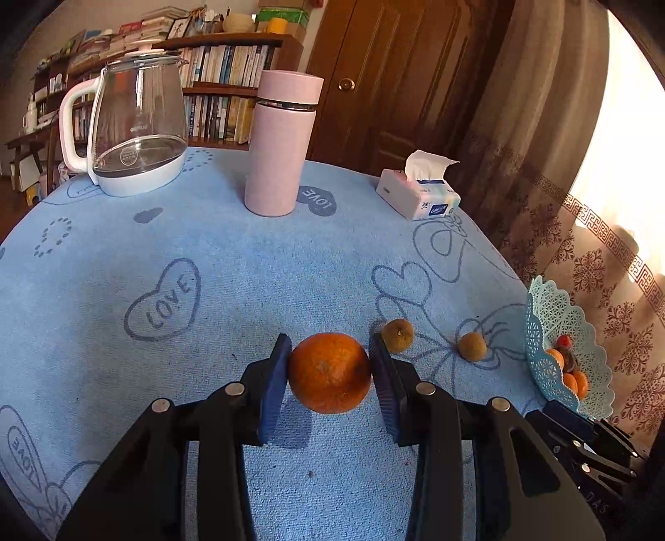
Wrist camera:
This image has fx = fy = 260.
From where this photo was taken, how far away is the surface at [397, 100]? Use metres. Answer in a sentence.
From the viewpoint of this photo, the surface at [397, 100] is 0.967 metres away.
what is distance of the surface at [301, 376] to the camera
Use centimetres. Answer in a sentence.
Looking through the camera, the surface at [301, 376] is about 10.2 centimetres away.
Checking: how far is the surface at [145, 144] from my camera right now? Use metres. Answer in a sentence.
The distance from the camera to the surface at [145, 144] is 0.222 metres.
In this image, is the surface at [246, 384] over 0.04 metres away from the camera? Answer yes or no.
Yes.
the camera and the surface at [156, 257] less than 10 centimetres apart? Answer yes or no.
No.
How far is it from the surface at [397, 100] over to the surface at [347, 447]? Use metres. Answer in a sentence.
The estimated distance from the surface at [347, 447] to the surface at [397, 100] is 1.281 metres.
